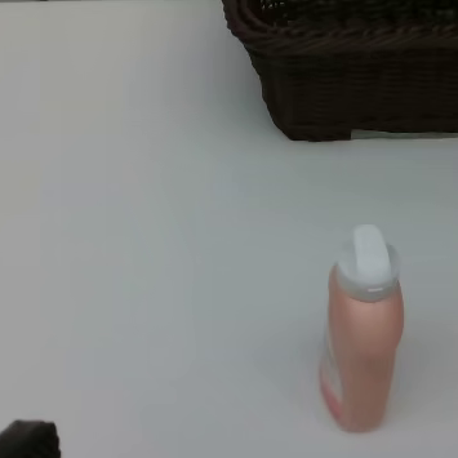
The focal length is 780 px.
Relative to the camera, the pink white-capped bottle seen at (365, 337) sits at a depth of 13.4 inches.
Relative to the camera, the dark basket seen at (443, 79) sits at a depth of 19.2 inches.
The span of the pink white-capped bottle seen at (365, 337) from edge to edge is 1.4 inches.
